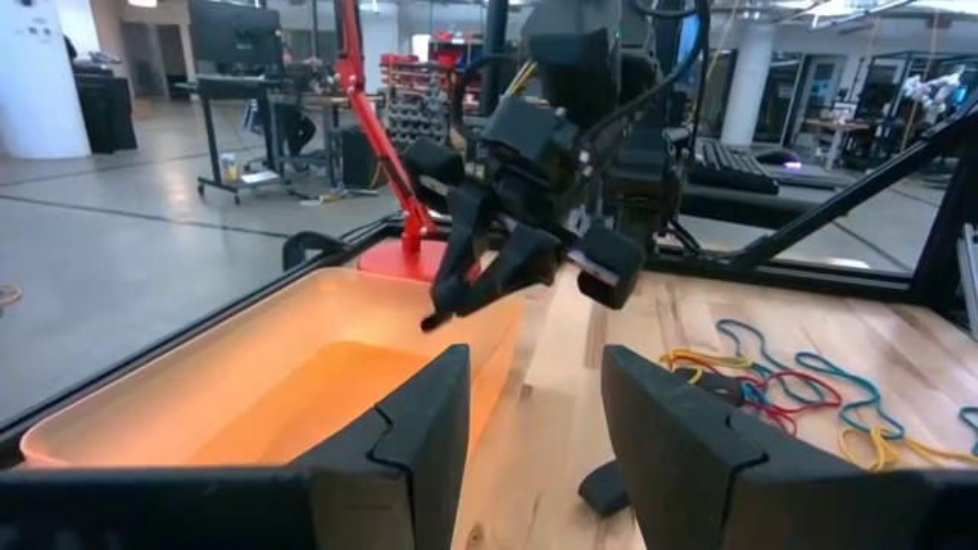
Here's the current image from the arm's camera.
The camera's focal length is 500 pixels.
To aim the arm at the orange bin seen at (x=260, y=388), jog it 7.4 inches left and 5.9 inches down.
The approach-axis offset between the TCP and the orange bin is 8.8 inches.
